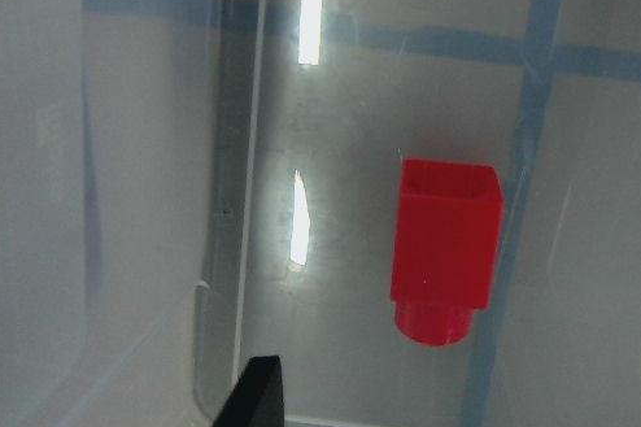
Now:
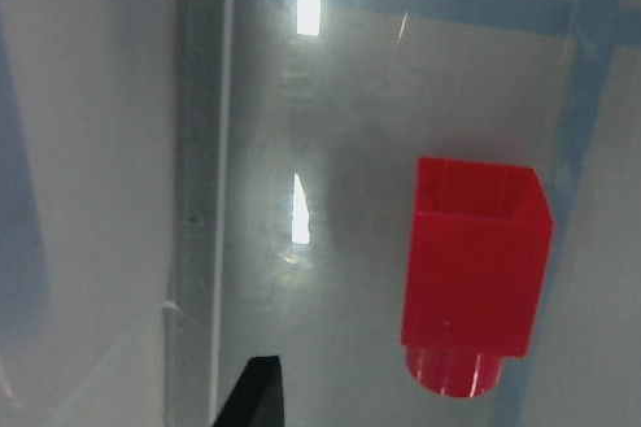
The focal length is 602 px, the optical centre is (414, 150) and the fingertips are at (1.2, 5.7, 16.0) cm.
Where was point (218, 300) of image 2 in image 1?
[243, 278]
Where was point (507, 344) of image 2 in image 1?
[472, 297]
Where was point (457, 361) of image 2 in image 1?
[434, 313]
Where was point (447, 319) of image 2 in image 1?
[425, 278]
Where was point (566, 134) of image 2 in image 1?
[519, 142]
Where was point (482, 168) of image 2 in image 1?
[453, 167]
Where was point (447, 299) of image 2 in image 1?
[426, 262]
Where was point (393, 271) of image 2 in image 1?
[385, 252]
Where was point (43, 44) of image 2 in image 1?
[115, 74]
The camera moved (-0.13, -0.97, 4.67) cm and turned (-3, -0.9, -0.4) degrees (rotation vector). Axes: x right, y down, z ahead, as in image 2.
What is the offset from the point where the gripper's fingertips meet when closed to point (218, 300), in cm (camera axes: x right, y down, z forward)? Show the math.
Same point in image 1: (243, 278)
Lens distortion: small
Without the rotation = (243, 278) rotated by (3, 0.9, 0.4) degrees = (254, 244)
Parallax in y = 244 - 300 = -56 px
Pixels from centre = 244 - 150 = 94 px
Depth = (focal length * move down - pixels from centre * move ahead) / parallax = (602 * (-0.97) - 94 * 4.67) / (-56) = (-583.94 - 438.98) / (-56) = -1022.92 / (-56) = 18.3 cm
Right of the camera = (x - centre x) * depth / focal length = (218 - 414) * 18.3 / 602 = -6.0 cm
Down from the camera = (y - centre y) * depth / focal length = (300 - 150) * 18.3 / 602 = 4.6 cm
Offset = (right, down, depth) - fingertips = (-6.0, 4.6, 18.3) - (1.2, 5.7, 16.0) = (-7.2, -1.1, 2.3) cm
Between the fingers? no
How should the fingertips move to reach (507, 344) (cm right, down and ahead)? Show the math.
Same point in image 1: (472, 297)
Lens distortion: small
Without the rotation = (472, 297) rotated by (3, 0.9, 0.4) degrees = (480, 265)
Parallax in y = 265 - 344 = -79 px
Pixels from centre = 265 - 150 = 115 px
Depth = (focal length * move down - pixels from centre * move ahead) / parallax = (602 * (-0.97) - 115 * 4.67) / (-79) = (-583.94 - 537.05) / (-79) = -1120.99 / (-79) = 14.2 cm
Right of the camera = (x - centre x) * depth / focal length = (507 - 414) * 14.2 / 602 = 2.2 cm
Down from the camera = (y - centre y) * depth / focal length = (344 - 150) * 14.2 / 602 = 4.6 cm
Offset = (right, down, depth) - fingertips = (2.2, 4.6, 14.2) - (1.2, 5.7, 16.0) = (1.0, -1.1, -1.8) cm
Between the fingers? maybe
